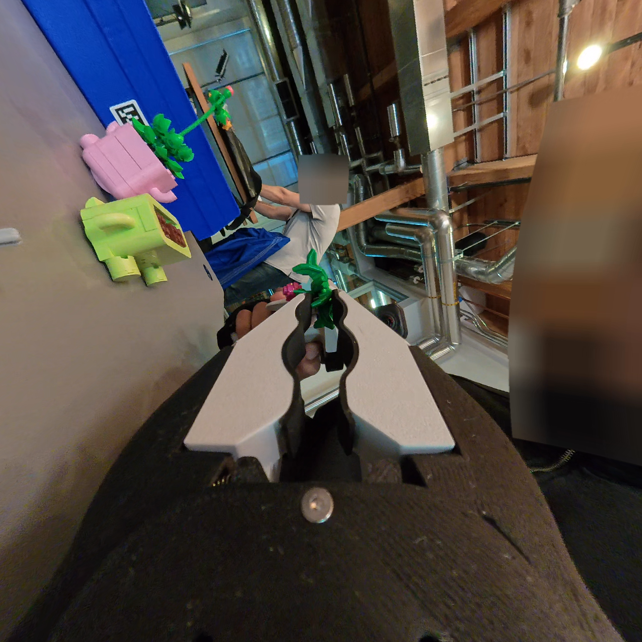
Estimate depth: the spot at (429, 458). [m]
Approx. 0.062 meters.
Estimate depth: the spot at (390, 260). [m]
Approx. 4.538 meters.
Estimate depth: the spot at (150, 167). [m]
Approx. 0.222 meters.
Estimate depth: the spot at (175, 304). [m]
Approx. 0.269 meters.
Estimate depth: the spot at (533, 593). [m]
Approx. 0.040 meters.
